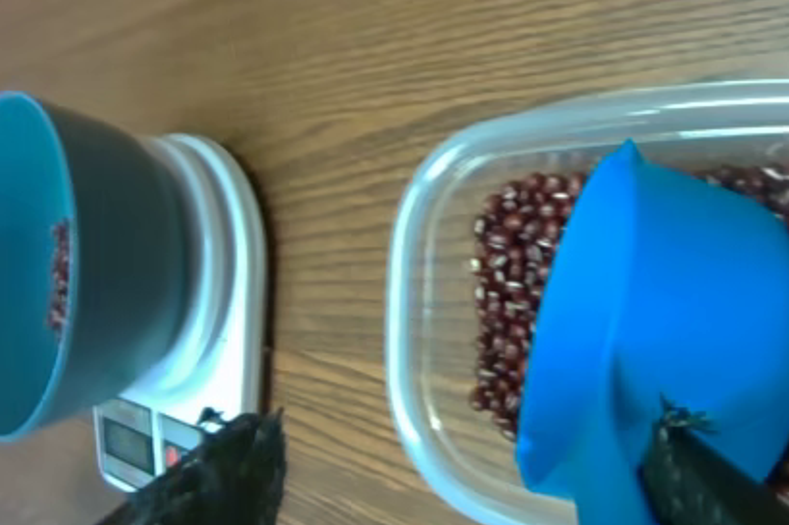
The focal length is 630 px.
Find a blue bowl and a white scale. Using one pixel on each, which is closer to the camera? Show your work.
Blue bowl: pixel (91, 176), depth ~ 26.8 cm
White scale: pixel (207, 375), depth ~ 33.1 cm
Depths: 26.8 < 33.1
Closer to the camera: blue bowl
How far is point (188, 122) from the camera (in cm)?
39.8
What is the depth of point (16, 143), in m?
0.340
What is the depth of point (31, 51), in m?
0.546
